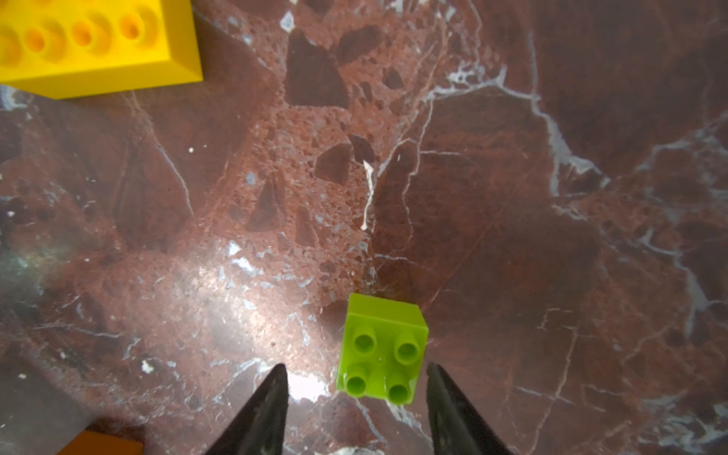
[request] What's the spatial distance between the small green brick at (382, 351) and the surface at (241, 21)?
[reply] 13.2 centimetres
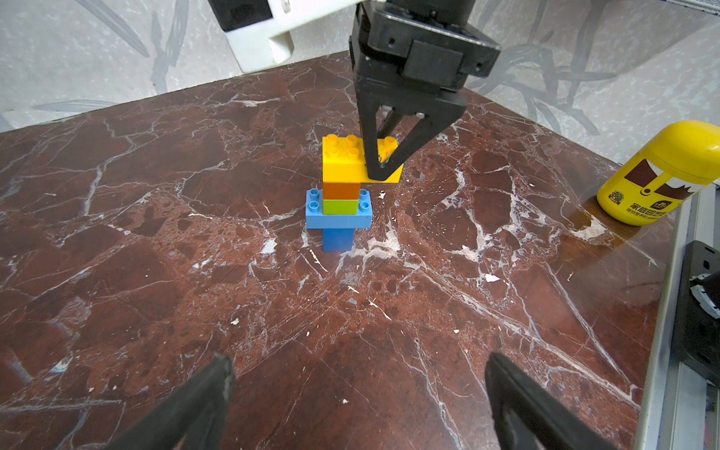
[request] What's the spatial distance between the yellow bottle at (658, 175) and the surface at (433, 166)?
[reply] 26.8 centimetres
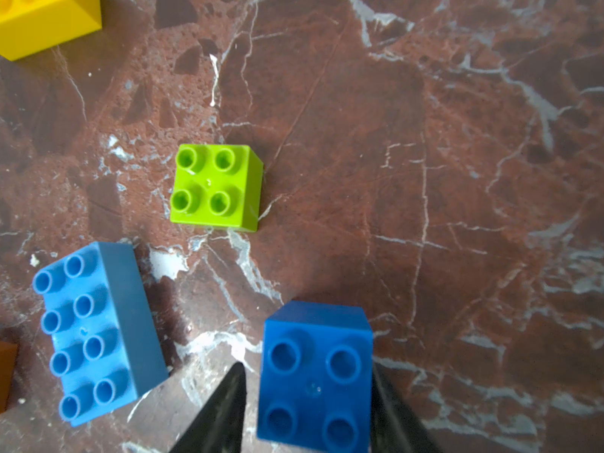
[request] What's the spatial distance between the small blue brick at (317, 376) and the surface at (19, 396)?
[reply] 16.5 centimetres
